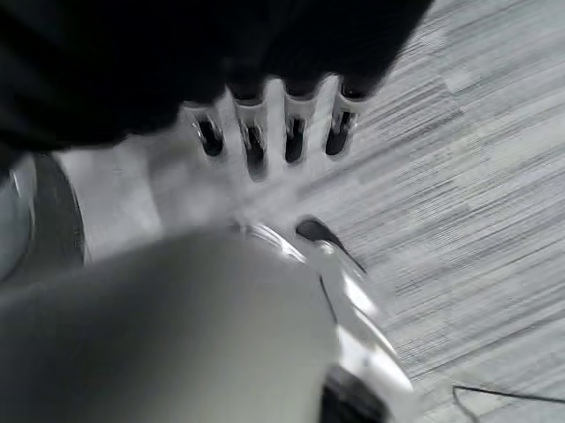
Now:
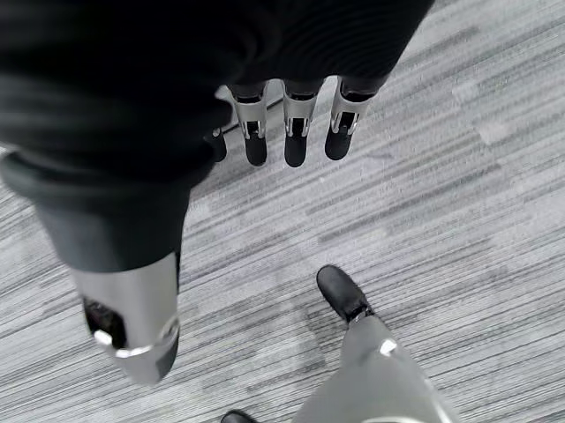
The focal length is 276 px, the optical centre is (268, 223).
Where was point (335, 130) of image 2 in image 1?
on the gripper
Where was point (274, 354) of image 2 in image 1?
hidden
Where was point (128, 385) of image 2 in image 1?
hidden
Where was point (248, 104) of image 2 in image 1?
on the gripper
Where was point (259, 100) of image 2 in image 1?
on the gripper
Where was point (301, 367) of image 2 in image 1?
hidden
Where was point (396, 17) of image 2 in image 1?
on the gripper
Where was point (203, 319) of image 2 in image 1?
hidden
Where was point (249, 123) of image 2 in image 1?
on the gripper
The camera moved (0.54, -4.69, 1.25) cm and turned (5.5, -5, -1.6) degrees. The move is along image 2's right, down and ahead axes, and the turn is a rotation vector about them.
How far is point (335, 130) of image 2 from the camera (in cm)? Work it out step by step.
Same point in image 1: it moves with the camera, so can't triangulate
Depth by eye ≈ 15.2 cm
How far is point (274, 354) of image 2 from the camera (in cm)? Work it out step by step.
Same point in image 1: hidden, so can't triangulate
Depth by eye ≈ 55.3 cm
